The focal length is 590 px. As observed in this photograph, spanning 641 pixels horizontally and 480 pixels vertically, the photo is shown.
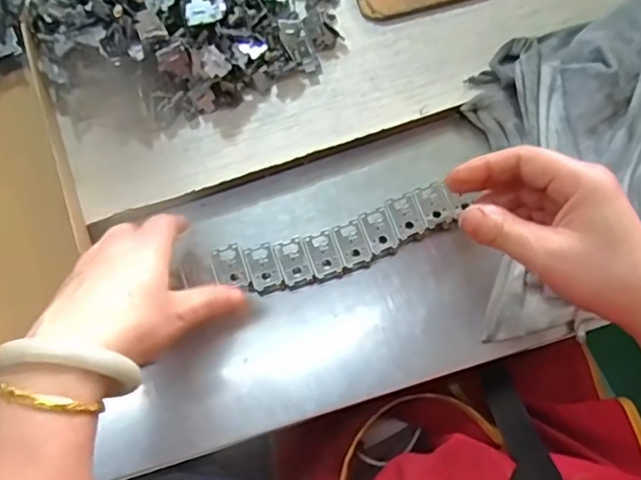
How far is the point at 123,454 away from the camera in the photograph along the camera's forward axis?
0.567 metres

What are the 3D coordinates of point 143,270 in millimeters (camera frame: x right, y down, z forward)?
(-101, 17, 344)

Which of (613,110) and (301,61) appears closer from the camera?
(613,110)

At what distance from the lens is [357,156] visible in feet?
1.562

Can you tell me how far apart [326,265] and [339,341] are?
6.2 cm

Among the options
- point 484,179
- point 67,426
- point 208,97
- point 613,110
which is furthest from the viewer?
point 208,97

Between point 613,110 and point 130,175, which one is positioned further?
point 130,175

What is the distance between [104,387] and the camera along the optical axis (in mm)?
303

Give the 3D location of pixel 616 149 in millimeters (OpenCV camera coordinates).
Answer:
(214, -66, 419)

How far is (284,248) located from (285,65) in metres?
0.148

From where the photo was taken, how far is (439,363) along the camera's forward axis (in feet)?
1.463

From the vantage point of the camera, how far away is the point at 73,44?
1.524 feet

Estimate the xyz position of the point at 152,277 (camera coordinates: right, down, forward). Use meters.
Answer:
(-0.096, 0.021, 0.343)

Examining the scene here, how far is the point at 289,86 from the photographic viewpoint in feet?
1.560

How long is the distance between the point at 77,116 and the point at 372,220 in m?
0.250

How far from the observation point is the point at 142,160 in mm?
469

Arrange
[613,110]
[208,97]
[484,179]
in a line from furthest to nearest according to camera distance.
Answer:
[208,97] → [613,110] → [484,179]

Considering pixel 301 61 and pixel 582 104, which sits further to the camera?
pixel 301 61

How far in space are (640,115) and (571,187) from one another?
0.141 metres

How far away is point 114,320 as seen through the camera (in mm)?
316

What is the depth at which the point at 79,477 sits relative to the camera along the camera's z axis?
29.7 centimetres

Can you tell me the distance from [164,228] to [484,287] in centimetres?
23.8
